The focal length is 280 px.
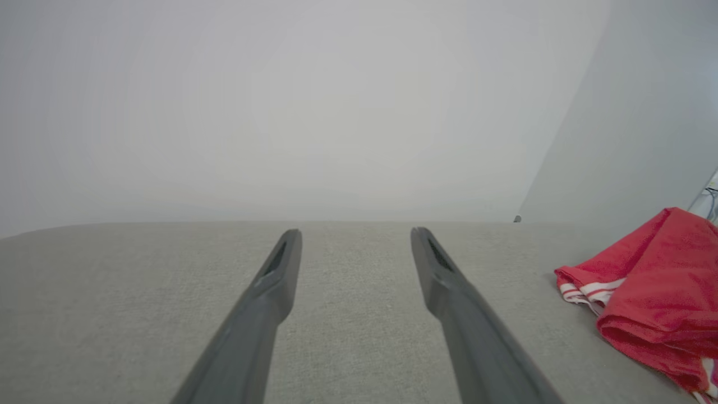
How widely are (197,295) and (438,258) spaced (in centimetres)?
25.1

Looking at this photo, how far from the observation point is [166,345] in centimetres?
20.0

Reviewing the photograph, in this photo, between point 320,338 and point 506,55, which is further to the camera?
point 506,55

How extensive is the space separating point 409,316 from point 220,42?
0.42 m

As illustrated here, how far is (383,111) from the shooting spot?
1.675 feet

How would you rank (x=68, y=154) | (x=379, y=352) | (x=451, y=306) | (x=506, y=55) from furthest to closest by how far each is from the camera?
(x=506, y=55) → (x=68, y=154) → (x=379, y=352) → (x=451, y=306)

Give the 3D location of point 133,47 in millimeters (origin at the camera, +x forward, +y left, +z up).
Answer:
(350, 304, 193)

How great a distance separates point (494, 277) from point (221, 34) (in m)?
0.48

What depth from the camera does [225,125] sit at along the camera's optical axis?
17.37 inches

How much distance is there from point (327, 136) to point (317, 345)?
1.201 feet

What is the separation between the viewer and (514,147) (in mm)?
654

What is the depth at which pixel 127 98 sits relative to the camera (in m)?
0.38

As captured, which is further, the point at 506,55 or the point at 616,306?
the point at 506,55

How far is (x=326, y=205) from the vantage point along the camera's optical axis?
1.861ft

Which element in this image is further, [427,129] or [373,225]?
[427,129]

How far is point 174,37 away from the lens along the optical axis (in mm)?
357

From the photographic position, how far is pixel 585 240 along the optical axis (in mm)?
436

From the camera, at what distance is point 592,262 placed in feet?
1.11

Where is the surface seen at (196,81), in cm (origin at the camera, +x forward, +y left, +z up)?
(39.7, 24.2, 16.5)

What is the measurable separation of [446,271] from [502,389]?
0.03 meters

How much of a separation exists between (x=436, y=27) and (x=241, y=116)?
355 mm

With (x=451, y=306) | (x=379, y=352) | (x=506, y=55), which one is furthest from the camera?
(x=506, y=55)

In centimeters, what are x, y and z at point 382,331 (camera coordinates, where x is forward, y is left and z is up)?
(23.3, -2.0, -12.0)
